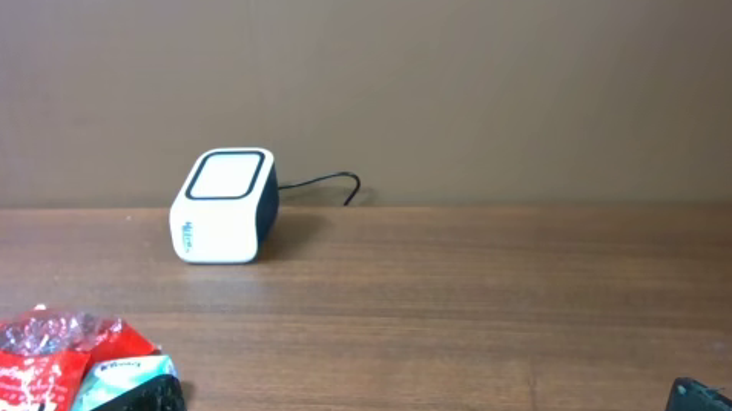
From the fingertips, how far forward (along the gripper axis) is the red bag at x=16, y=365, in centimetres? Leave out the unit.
16.2
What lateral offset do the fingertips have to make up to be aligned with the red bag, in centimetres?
25.0 left
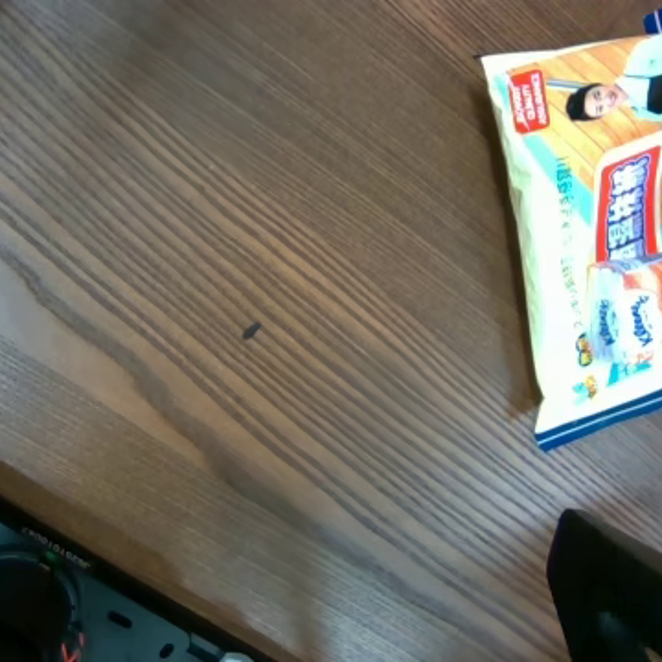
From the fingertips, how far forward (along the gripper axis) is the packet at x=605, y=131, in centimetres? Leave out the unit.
23.6
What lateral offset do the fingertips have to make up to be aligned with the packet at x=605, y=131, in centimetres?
17.4 right
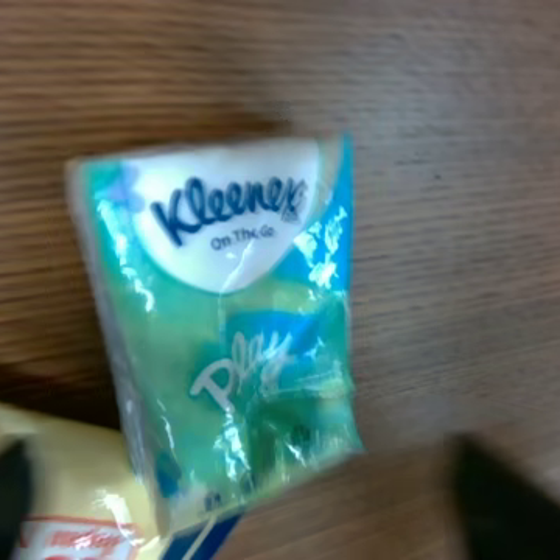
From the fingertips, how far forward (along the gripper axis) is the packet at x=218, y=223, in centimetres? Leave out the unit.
0.8
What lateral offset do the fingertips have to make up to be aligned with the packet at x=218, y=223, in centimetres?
0.3 left
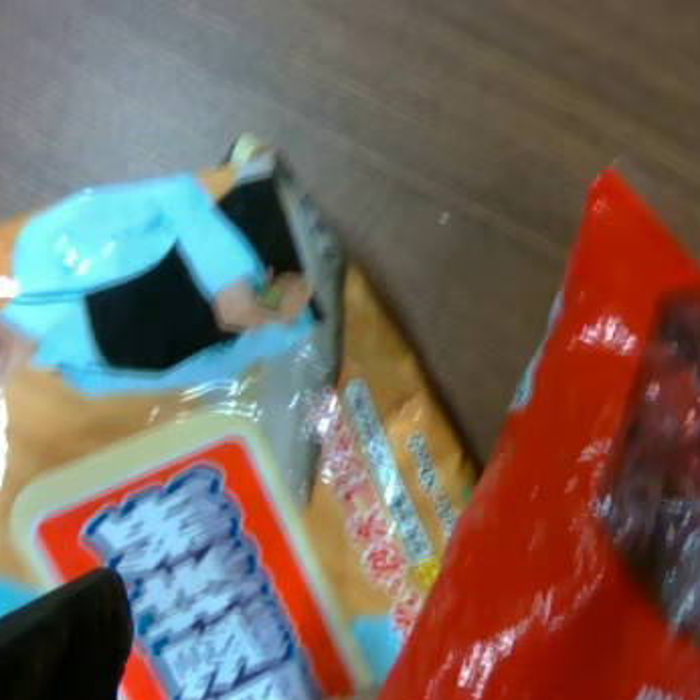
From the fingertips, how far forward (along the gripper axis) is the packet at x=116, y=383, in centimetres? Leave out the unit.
4.1
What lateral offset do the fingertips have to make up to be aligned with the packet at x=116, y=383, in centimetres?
6.4 left
